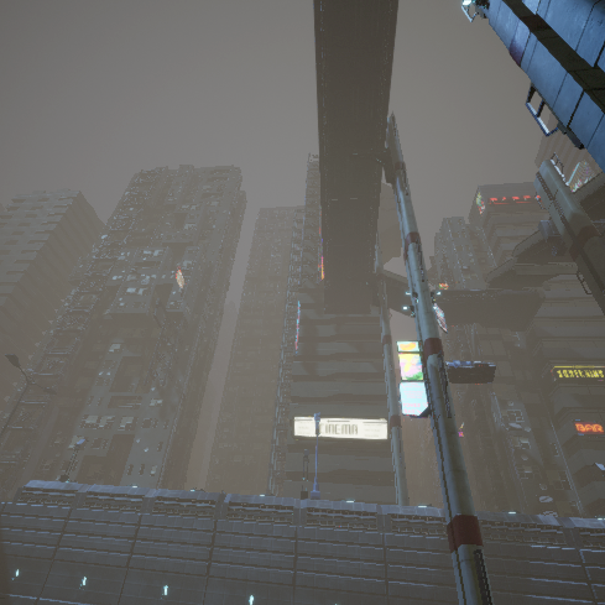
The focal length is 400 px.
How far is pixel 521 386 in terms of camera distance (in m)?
47.8

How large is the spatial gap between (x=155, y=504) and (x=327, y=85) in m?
36.4

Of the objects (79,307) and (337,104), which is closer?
(337,104)

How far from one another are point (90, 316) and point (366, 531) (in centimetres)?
5125

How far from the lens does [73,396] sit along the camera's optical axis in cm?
5278

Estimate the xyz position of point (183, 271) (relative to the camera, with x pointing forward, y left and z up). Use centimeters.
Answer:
(6339, 1950, 487)

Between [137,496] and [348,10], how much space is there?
39.8 meters

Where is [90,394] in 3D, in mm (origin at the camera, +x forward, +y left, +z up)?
(52283, 29786, -12924)

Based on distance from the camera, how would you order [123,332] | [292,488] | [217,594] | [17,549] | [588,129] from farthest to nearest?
[123,332]
[292,488]
[17,549]
[217,594]
[588,129]

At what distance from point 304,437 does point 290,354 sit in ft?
71.2

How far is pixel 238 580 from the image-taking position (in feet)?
83.4

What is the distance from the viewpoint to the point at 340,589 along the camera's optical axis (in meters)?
24.8

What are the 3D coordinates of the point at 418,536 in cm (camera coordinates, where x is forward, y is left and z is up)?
(2682, -786, -1605)

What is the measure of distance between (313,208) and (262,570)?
58.5m

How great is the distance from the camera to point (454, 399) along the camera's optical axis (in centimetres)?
5957

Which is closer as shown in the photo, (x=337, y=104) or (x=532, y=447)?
(x=337, y=104)

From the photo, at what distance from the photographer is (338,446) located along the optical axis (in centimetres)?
4413

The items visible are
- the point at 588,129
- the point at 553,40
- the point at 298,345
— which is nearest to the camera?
the point at 588,129

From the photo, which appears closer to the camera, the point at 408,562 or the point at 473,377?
the point at 408,562

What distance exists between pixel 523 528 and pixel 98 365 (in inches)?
2111

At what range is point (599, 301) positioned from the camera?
2575 cm

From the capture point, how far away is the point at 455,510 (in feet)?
54.1

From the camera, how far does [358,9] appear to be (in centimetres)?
3018
